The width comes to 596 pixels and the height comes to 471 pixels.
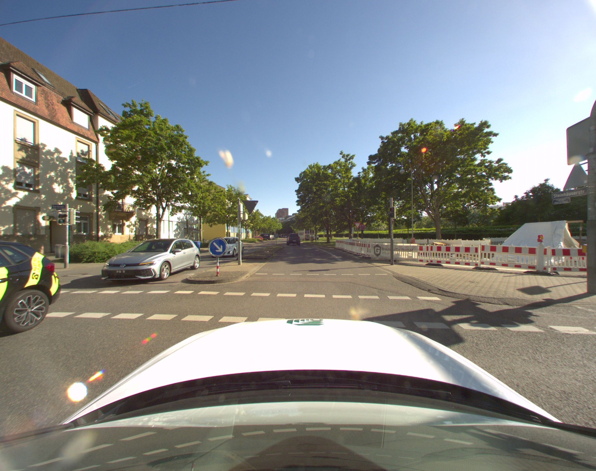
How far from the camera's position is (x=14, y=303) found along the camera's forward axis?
11.3ft

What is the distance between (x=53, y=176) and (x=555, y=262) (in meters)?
34.7

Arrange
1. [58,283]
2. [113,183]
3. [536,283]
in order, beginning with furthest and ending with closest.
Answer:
[113,183], [536,283], [58,283]

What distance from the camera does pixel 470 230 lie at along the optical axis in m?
40.4

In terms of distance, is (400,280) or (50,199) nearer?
(400,280)

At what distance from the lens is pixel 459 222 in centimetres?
2951

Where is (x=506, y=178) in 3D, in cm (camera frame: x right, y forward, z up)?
(1591, 1738, 425)

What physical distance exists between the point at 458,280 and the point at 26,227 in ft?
91.4

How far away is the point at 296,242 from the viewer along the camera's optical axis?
33.8 meters

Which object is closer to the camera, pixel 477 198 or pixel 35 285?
pixel 35 285

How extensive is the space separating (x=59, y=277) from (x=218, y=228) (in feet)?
198

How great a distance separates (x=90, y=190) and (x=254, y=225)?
45286mm

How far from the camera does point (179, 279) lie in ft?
25.0

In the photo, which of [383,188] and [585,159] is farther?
[383,188]

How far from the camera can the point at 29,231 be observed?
1723 cm

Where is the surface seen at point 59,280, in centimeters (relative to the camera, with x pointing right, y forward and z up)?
(-456, 420, -85)

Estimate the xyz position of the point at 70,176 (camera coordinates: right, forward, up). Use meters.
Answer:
(-20.98, 20.16, 5.10)

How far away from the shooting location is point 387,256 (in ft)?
46.1

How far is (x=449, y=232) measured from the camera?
130ft

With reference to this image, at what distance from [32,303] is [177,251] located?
511 cm

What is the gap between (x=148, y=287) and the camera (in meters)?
6.69

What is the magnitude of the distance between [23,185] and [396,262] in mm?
30259

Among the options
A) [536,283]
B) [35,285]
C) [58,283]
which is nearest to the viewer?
[35,285]
